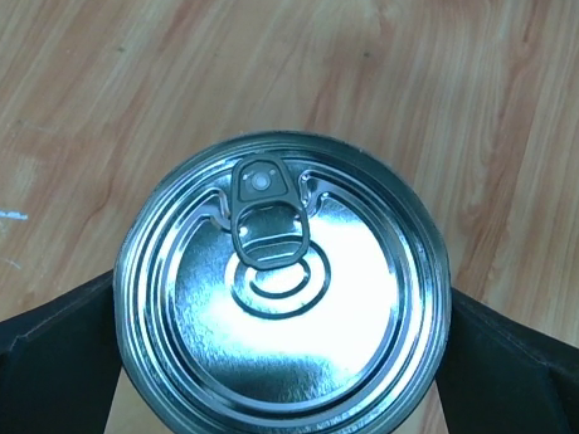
Where along the depth axis is the point at (387, 133), counting from the camera? Use millimeters. Format: JSON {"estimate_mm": 256}
Distance between the point at (300, 244) and the point at (88, 53) please
Use millimeters. Format: JSON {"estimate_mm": 211}
Give me the range from the camera to the point at (88, 53). Use millimeters. Format: JSON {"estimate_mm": 270}
How far are the point at (246, 315) and the point at (3, 335) from each other? Use millimeters. Format: JSON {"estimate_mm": 50}
From the camera's point of view, is the point at (267, 190) more than 200 mm away? Format: JSON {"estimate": false}
Which is closer to where the photo was taken from, the point at (246, 315) or the point at (3, 335)? Format: JSON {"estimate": "point at (3, 335)"}
